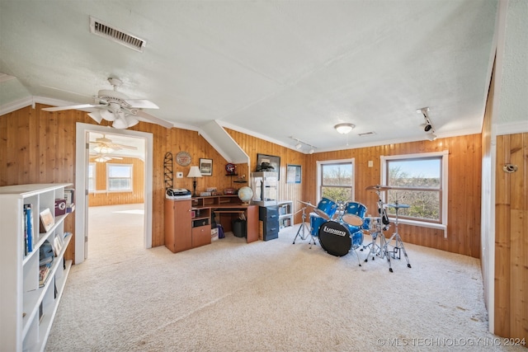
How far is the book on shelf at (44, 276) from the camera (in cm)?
159.1
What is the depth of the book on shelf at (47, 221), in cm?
169.9
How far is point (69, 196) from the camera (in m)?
2.594
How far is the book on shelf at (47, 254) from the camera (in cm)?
181.1
